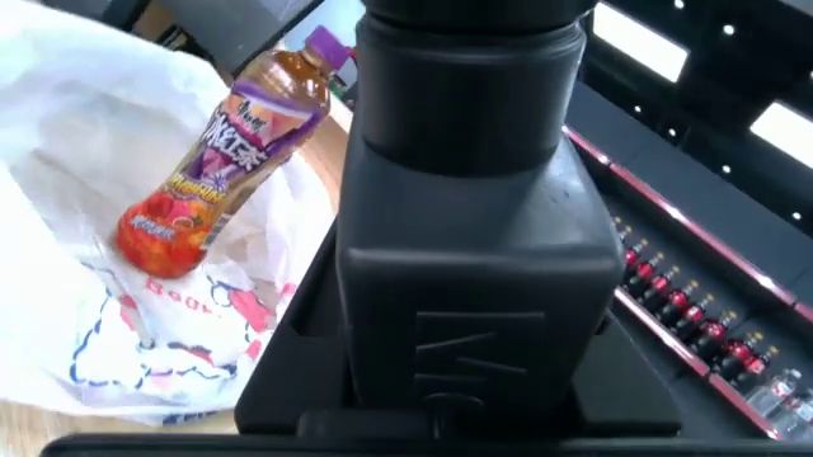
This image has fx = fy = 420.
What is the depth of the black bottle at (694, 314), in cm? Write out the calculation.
Actual size ≈ 28.1 cm
Edge pixels: (676, 335), (712, 296)
Size in the image = √((712 − 676)² + (335 − 296)²) = 53 px
Depth = focal length × actual size ÷ size in the image = 420 × 28.1 ÷ 53 = 222.7 cm
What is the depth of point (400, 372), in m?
0.066
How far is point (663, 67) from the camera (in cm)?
263.5
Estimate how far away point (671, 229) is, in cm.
230.0
